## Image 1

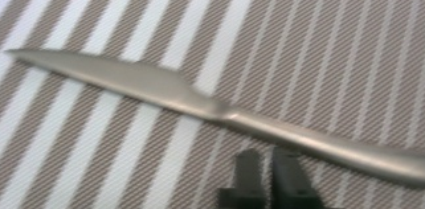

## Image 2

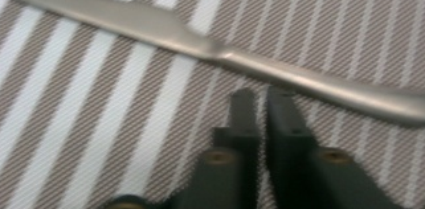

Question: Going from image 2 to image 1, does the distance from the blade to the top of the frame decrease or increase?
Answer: Increase.

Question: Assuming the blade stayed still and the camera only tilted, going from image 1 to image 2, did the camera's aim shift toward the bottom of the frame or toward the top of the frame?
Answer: Toward the bottom of the frame.

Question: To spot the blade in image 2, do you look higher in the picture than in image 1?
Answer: Yes.

